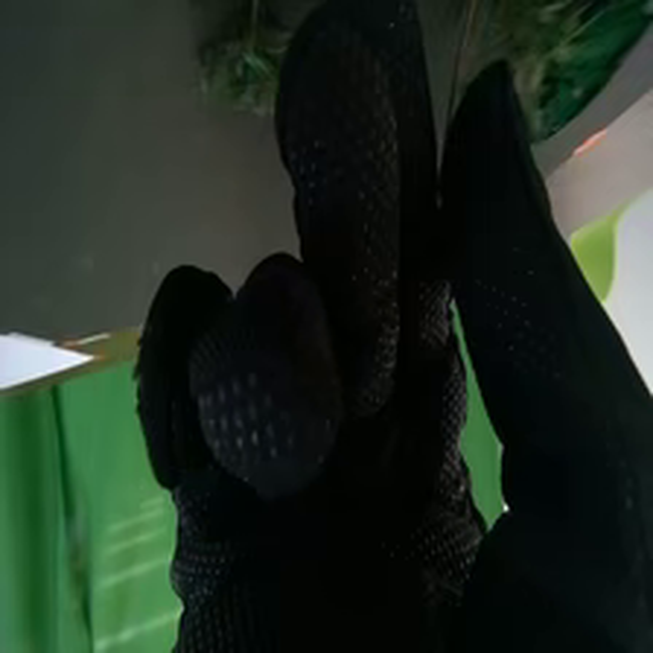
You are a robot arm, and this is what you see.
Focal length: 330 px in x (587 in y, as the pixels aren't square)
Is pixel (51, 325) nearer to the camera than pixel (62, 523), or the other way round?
Pixel (51, 325).
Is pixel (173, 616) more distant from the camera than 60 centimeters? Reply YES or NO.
YES.
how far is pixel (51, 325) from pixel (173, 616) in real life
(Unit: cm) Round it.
111 centimeters.
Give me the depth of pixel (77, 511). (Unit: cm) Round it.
111 centimeters.
